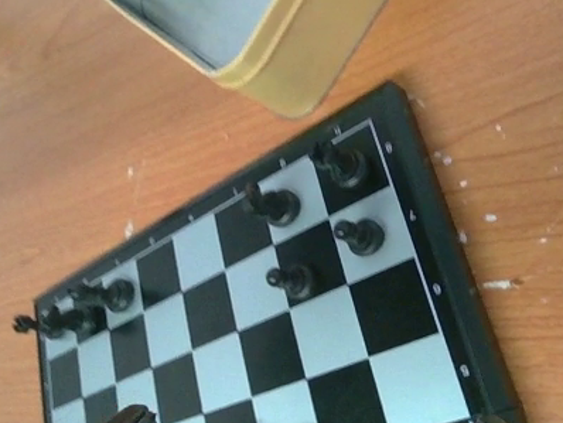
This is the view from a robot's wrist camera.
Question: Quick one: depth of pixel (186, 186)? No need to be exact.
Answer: Around 0.33 m.

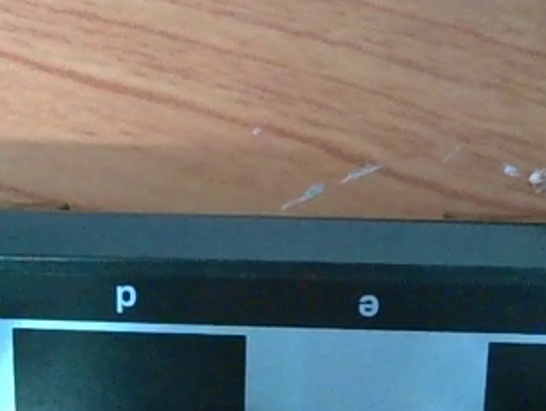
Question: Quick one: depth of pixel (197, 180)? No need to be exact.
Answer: Around 0.11 m.

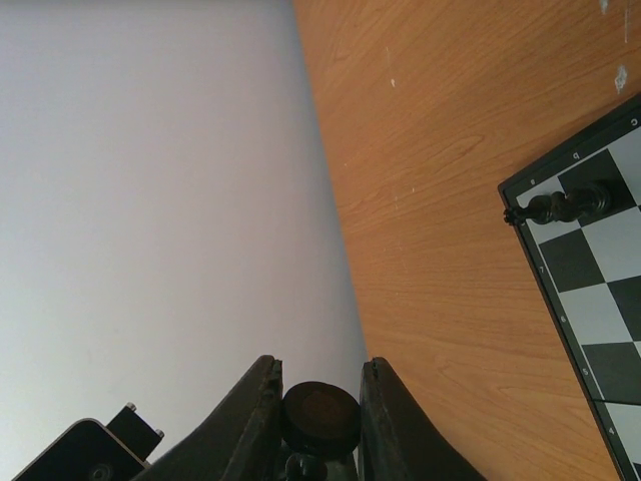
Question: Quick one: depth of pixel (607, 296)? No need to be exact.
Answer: Around 0.21 m.

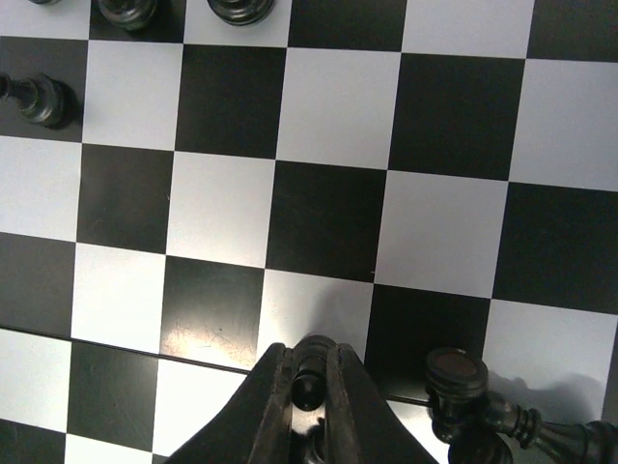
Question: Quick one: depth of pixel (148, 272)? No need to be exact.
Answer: Around 0.12 m.

